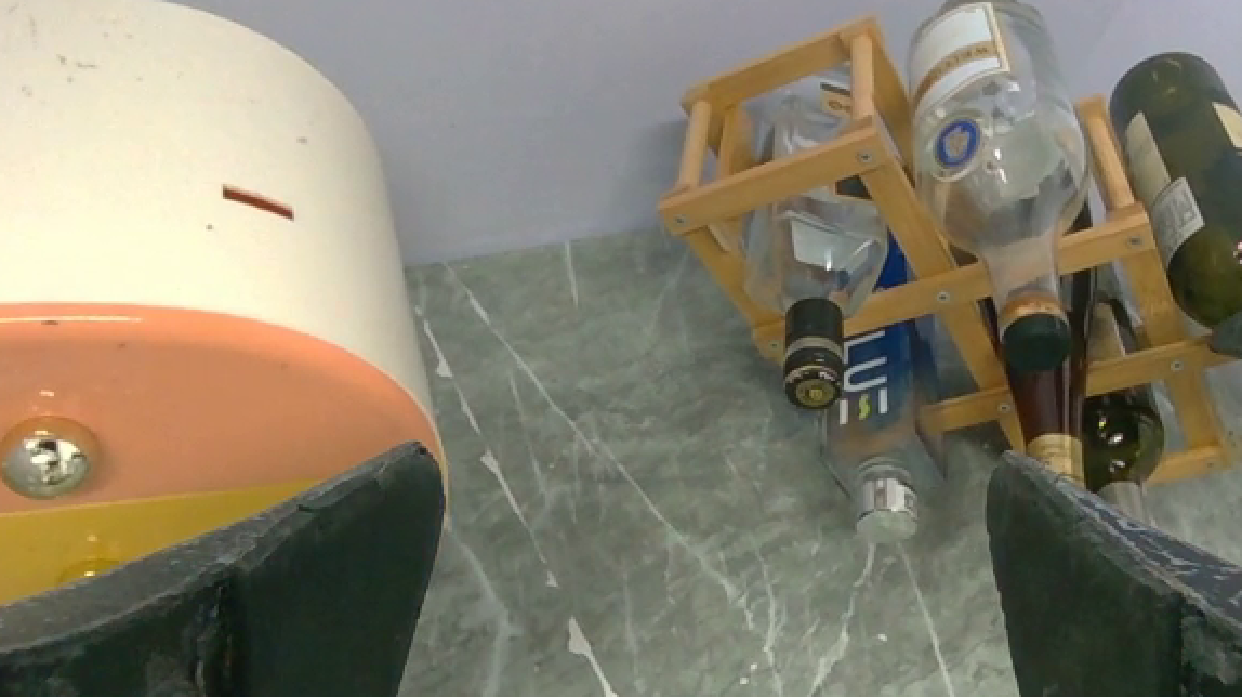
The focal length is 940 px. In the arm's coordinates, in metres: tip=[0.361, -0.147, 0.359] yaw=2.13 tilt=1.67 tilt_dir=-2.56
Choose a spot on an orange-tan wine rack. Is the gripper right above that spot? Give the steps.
Orange-tan wine rack: pixel (708, 202)
Spot straight below the gripper: below the picture
Gap right in the picture ~ 0.033 m
Gap up in the picture ~ 0.313 m
Picture right, in the arm's axes = (cos(yaw), sin(yaw)) = (cos(2.13), sin(2.13)) = (-0.531, 0.848)
Picture up, in the arm's axes = (-sin(yaw), cos(yaw)) = (-0.848, -0.531)
Move = gap right * picture right + gap up * picture up = 0.033 * (-0.531, 0.848) + 0.313 * (-0.848, -0.531) = (-0.283, -0.138) m
Target = tip + move = (0.361, -0.147) + (-0.283, -0.138) = (0.078, -0.285) m
Length of the move = sqrt((-0.283)**2 + (-0.138)**2) = 0.315 m
Lined up (within 0.02 m)? 0.315 >= 0.02, so no
